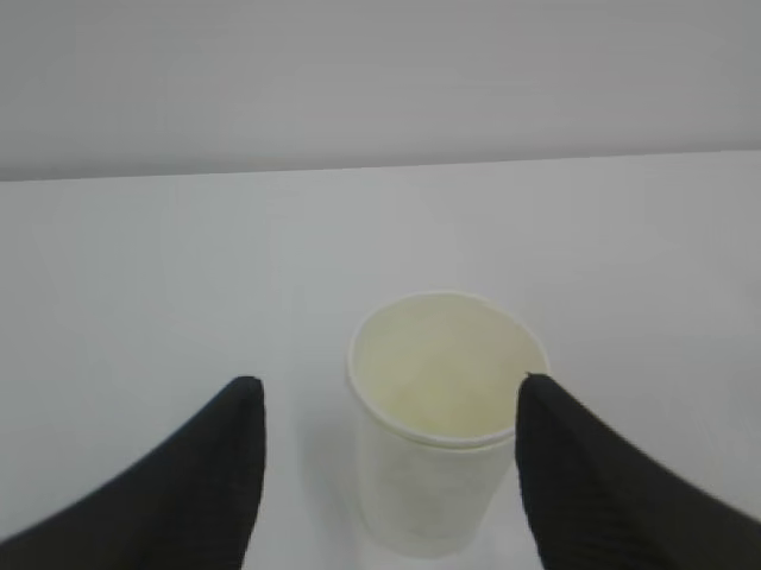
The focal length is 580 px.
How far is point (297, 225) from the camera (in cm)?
41.2
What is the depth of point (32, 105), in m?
0.42
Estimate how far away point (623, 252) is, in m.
0.41
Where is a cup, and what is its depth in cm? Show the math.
Location: (440, 362)
Endpoints: (378, 539), (472, 295)
Size in the image = sqrt((472 - 378)**2 + (539 - 295)**2) = 261 px
Real size ~ 10.2 cm
Distance from the camera = focal length * real size / size in the image = 580 * 10.2 / 261 = 22.7 cm
